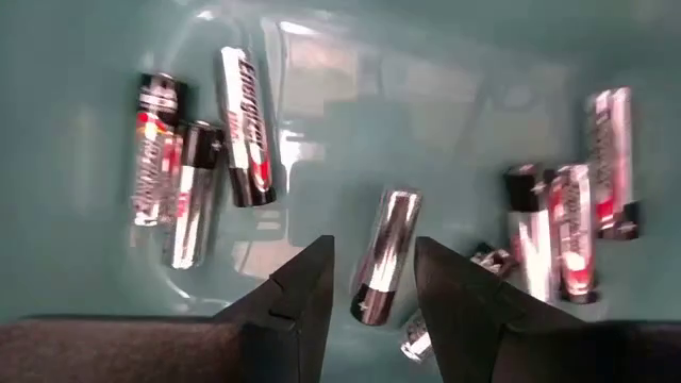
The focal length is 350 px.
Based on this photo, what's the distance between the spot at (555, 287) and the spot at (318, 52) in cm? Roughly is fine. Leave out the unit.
11
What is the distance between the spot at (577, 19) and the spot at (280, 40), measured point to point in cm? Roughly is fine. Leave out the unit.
9
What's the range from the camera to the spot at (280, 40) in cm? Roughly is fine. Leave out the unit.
11
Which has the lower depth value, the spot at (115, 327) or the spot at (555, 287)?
spot at (115, 327)
